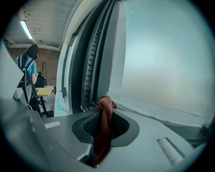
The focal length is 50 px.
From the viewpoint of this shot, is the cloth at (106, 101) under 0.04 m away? No.
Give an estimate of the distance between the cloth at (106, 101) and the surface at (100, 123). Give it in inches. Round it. Around 2 in.
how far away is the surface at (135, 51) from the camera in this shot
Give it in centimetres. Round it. Around 12 cm.
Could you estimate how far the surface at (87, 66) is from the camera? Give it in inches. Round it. Around 5 in.
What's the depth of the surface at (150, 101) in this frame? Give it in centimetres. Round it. Around 10 cm.
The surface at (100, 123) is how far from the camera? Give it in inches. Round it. Around 3 in.
